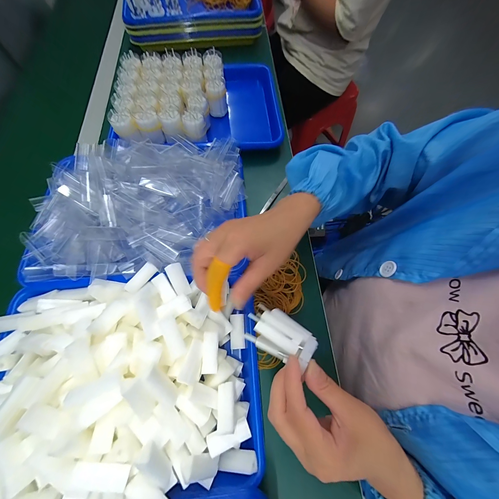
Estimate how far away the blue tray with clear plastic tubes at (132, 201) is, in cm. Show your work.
Edges: (30, 200), (243, 191)
Physical size ~ 33.7 cm
Size in the image = sqrt((243 - 30)**2 + (200 - 191)**2) = 213 px
Focal length ~ 220 px
Depth = focal length * physical size / size in the image = 220 * 33.7 / 213 = 34.8 cm
